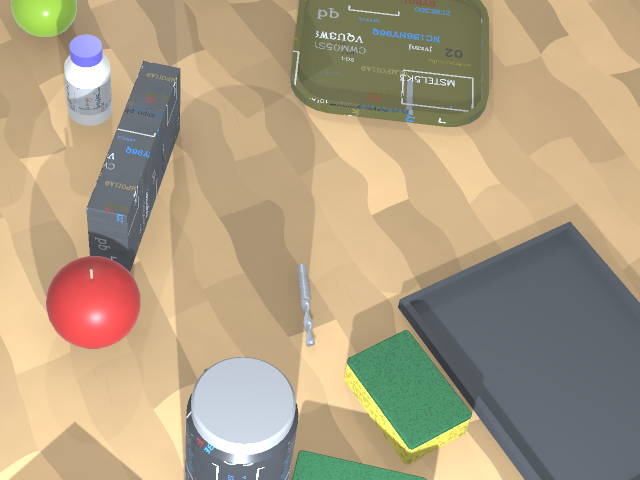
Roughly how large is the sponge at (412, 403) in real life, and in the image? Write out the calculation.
Actual size ≈ 10.2 cm
Edges: (371, 346), (442, 444)
Size in pixels = √((442 − 371)² + (444 − 346)²) = 121 px
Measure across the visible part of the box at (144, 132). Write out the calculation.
Actual size ≈ 19.2 cm
Edges: (102, 256), (168, 66)
Size in pixels = √((168 − 102)² + (256 − 66)²) = 201 px
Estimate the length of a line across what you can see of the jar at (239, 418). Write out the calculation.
Actual size ≈ 8.1 cm
Edges: (186, 418), (297, 418)
Size in pixels = 297 − 186 = 111 px
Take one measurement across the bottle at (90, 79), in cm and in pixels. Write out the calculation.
Actual size ≈ 4.2 cm
Edges: (65, 82), (110, 78)
Size in pixels = √((110 − 65)² + (82 − 78)²) = 45 px
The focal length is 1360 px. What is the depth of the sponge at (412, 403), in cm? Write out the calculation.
Depth = focal length × actual size / size in pixels = 1360 × 10.2 / 121 = 114.6 cm
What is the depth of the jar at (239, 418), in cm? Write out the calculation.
Depth = focal length × actual size / size in pixels = 1360 × 8.1 / 111 = 99.2 cm
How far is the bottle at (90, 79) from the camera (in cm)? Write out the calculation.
Depth = focal length × actual size / size in pixels = 1360 × 4.2 / 45 = 126.9 cm
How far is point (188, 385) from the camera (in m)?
1.152
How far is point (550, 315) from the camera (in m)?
1.226
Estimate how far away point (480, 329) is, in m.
1.210
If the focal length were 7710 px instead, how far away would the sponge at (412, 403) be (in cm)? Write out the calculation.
Depth = focal length × actual size / size in pixels = 7710 × 10.2 / 121 = 649.9 cm
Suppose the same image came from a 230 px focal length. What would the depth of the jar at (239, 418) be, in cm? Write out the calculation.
Depth = focal length × actual size / size in pixels = 230 × 8.1 / 111 = 16.8 cm
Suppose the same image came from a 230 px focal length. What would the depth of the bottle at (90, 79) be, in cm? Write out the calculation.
Depth = focal length × actual size / size in pixels = 230 × 4.2 / 45 = 21.5 cm
